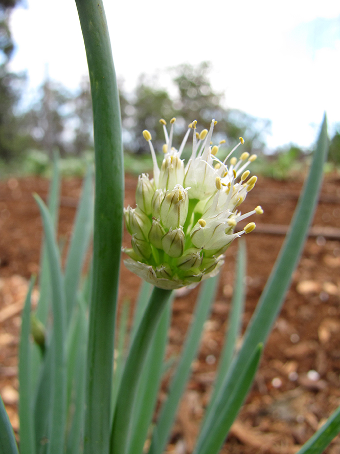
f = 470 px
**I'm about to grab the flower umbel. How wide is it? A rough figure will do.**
3 cm wide.

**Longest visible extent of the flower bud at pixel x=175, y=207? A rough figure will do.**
around 1 cm

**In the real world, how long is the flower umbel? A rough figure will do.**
Estimated 4 cm.

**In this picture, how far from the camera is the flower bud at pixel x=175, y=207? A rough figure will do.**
That's 11 cm.

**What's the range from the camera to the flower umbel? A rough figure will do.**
The camera is 11 cm from the flower umbel.

